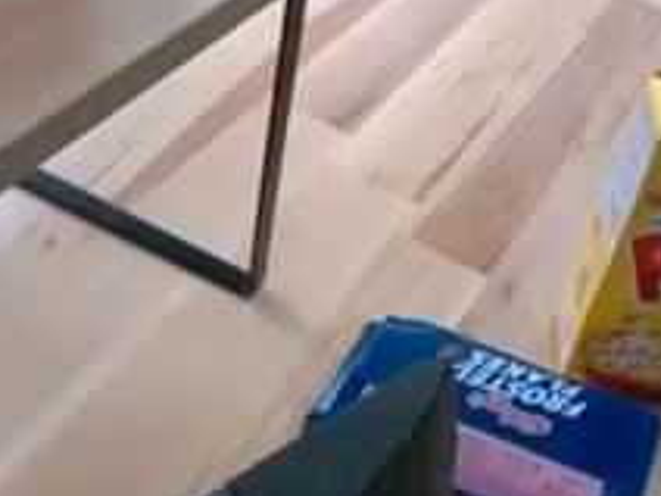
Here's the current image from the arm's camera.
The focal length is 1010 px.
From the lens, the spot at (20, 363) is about 14.5 in away.
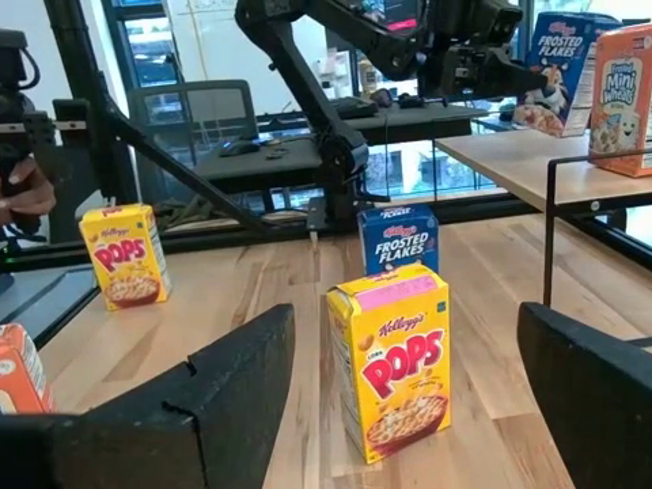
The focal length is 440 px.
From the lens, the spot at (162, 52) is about 135.7 in away.
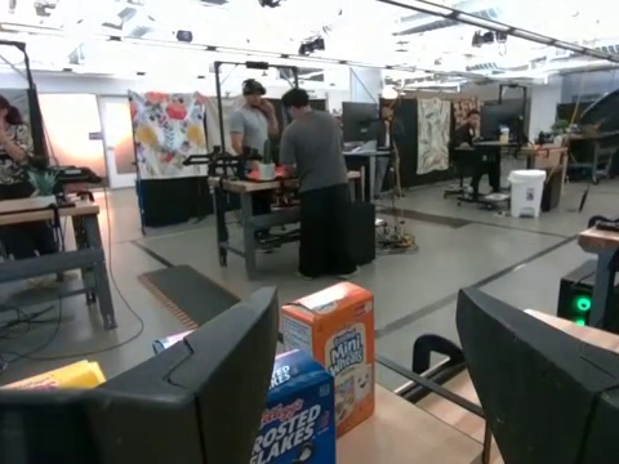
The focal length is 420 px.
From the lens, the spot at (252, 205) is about 139.4 in away.
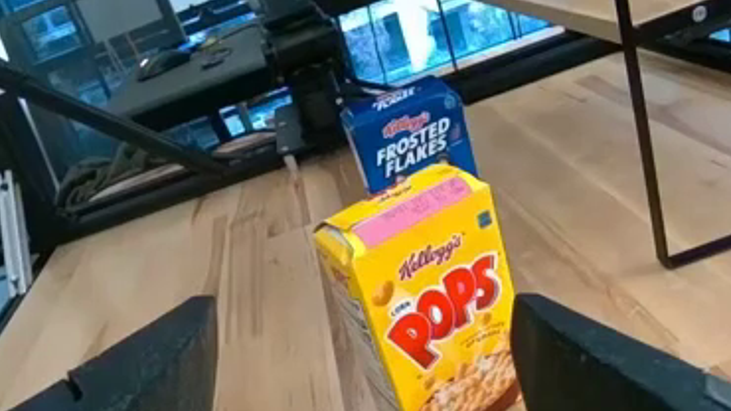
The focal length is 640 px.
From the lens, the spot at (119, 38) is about 66.6 in away.
